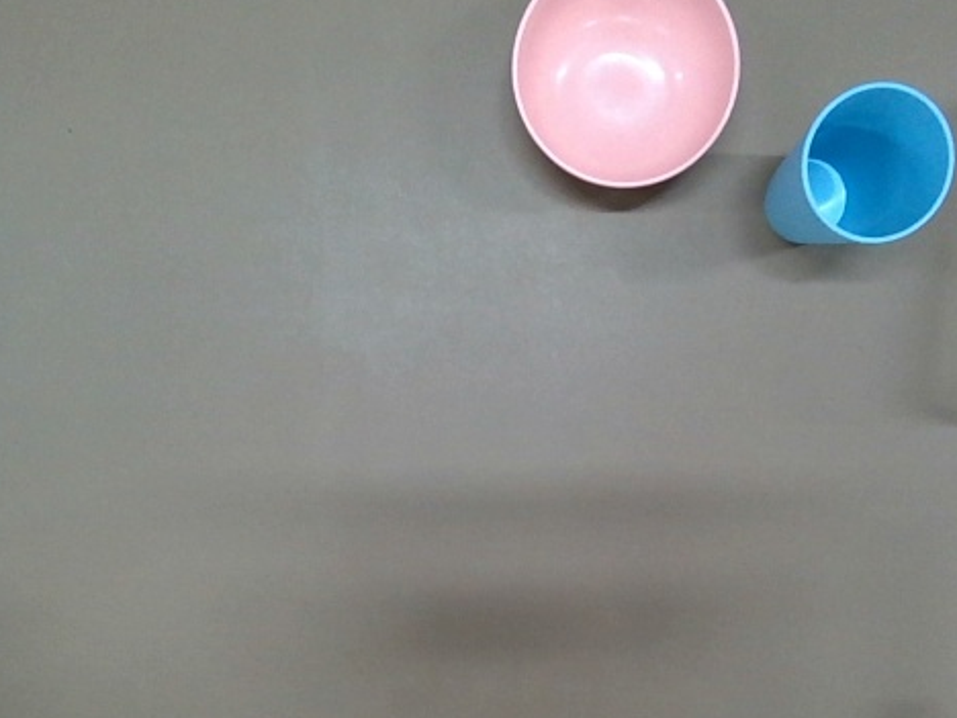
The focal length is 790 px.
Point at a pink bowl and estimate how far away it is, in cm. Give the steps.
Position in the image: (626, 78)
Edge pixels: (514, 86), (737, 86)
Size in pixels = 737 − 514 = 223 px
Actual size ≈ 13.6 cm
Depth = focal length × actual size ÷ size in pixels = 790 × 13.6 ÷ 223 = 48.2 cm
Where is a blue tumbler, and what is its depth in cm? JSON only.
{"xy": [868, 168], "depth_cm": 49.8}
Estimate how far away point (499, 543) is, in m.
0.566
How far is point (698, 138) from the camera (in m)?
0.488
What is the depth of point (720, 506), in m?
0.564
